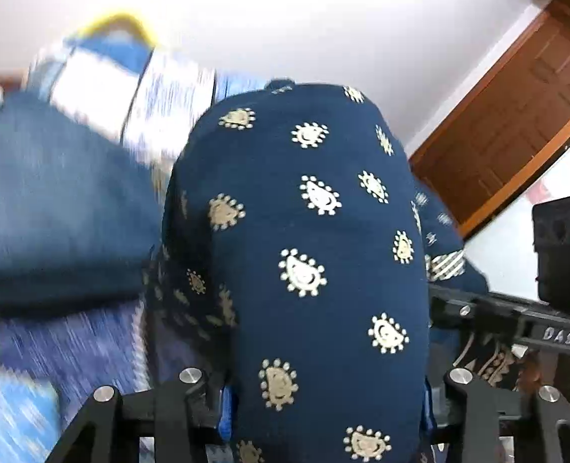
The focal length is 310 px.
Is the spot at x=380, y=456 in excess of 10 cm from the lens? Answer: no
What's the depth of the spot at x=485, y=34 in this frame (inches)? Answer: around 55.6 in
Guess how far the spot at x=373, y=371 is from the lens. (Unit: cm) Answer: around 7.1 cm
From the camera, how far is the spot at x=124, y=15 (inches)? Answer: around 34.3 in
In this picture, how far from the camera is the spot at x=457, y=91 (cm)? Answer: around 183.1 cm
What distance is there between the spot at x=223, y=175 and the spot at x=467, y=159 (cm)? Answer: around 216.5 cm
